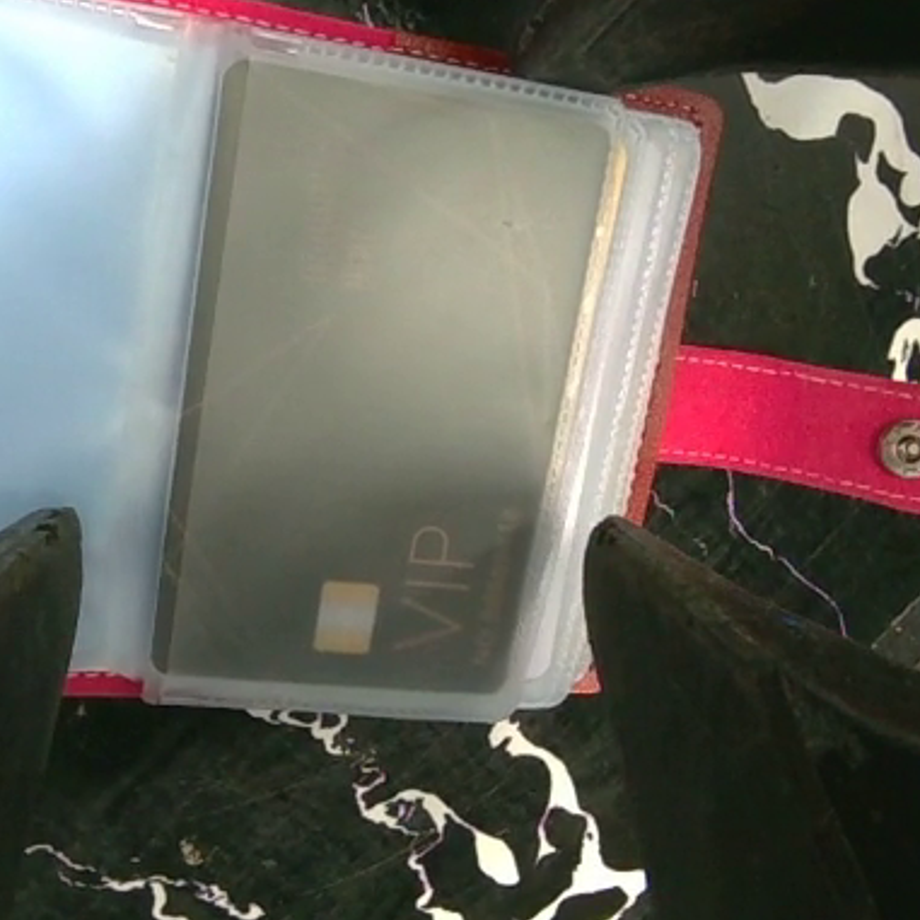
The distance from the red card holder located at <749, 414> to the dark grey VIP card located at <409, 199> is 81 mm.
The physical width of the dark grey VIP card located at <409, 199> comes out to 54 mm.
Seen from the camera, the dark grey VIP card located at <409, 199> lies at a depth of 141 mm.
